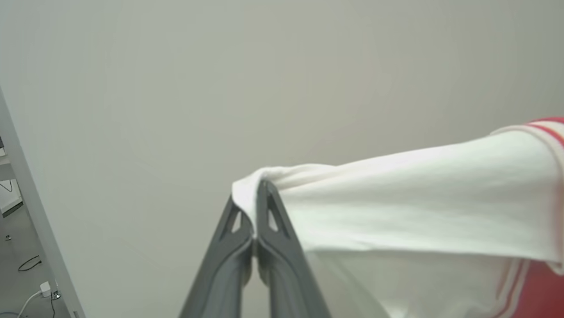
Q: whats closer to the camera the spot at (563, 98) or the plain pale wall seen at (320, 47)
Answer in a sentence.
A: The nearer one is the plain pale wall seen at (320, 47).
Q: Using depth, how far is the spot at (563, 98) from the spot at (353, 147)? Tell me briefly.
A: Roughly 14.6in.
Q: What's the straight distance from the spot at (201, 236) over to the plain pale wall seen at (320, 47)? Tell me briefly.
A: Around 14.0in.
